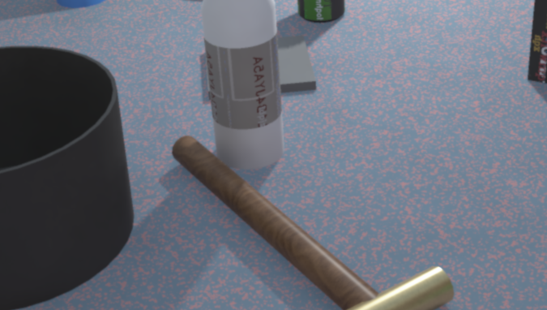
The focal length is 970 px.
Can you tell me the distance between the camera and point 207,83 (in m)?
0.945

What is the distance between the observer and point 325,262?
2.216 ft

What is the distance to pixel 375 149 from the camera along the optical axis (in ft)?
2.765

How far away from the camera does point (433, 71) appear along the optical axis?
0.958 metres

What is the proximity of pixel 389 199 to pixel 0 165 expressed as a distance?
33.8 centimetres

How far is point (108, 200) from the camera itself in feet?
2.329

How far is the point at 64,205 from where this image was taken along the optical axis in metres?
0.671

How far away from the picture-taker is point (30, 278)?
68.3 centimetres

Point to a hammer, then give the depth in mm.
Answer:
[317, 262], 679 mm

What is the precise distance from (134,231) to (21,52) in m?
0.177

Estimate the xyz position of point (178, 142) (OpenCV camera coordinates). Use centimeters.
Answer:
(-8.1, -1.1, 82.7)

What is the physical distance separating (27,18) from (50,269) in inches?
20.41

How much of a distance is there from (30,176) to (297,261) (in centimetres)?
19.5

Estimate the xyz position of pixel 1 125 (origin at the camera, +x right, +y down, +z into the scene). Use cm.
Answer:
(-23.2, -2.5, 82.7)

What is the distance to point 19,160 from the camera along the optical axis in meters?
0.846
